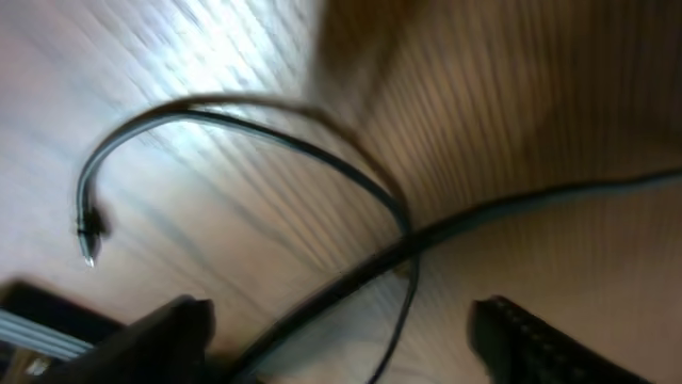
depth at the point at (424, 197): 15 cm.
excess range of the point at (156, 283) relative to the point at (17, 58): 11 cm.
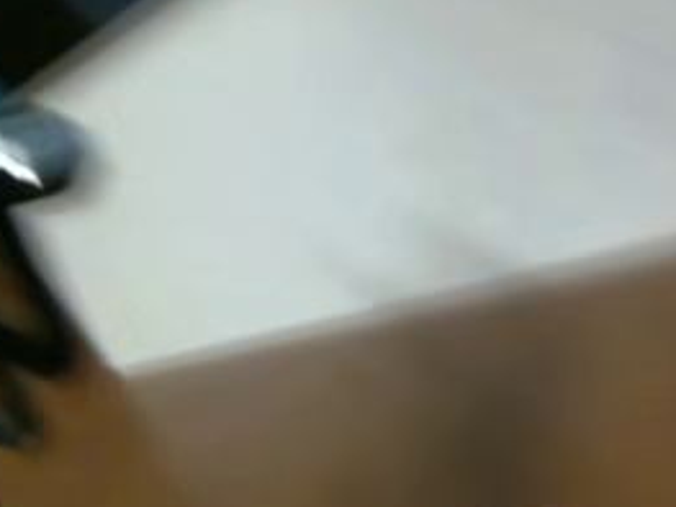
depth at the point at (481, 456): 53 cm.
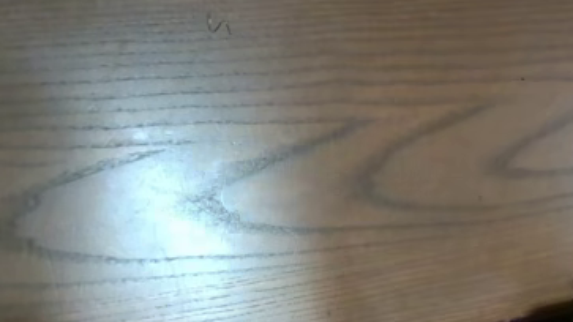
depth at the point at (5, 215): 26 cm.
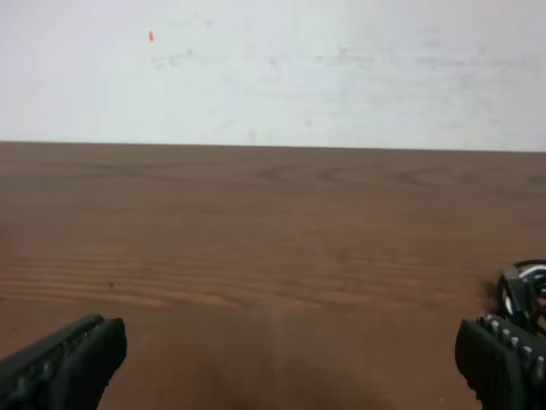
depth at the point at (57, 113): 61 cm.
